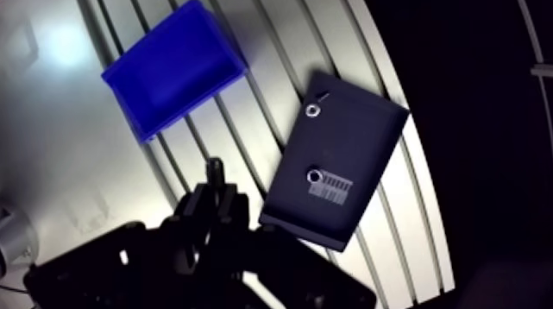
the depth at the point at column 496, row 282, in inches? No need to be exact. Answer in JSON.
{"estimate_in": 36}
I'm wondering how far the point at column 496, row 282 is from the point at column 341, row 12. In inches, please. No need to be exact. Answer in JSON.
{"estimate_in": 42}
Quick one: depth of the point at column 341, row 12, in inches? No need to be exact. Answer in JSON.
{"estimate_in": 15}
